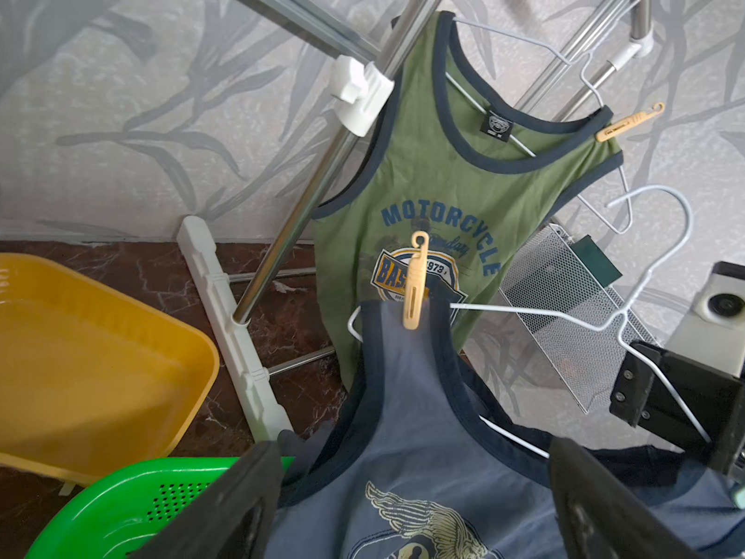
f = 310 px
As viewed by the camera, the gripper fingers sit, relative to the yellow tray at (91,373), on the right.
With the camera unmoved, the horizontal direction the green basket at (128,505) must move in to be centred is right.
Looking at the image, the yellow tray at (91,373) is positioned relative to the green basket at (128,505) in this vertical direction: up.
